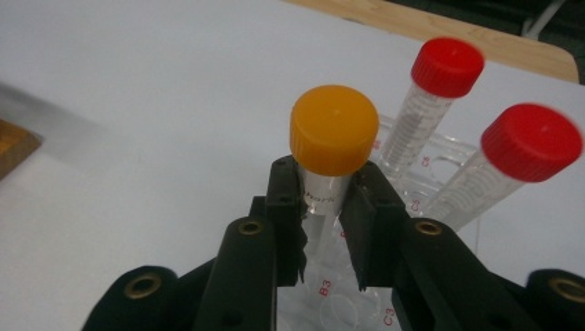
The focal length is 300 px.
Q1. Does the red cap at (530,139) come before or after the image centre in a left-to-right scan? Format: JSON
A1. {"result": "after"}

Q2. Before grasping, the arm should get the red cap at (530,139) into the image centre. Should the camera yaw right or left? Format: JSON
A2. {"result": "right"}

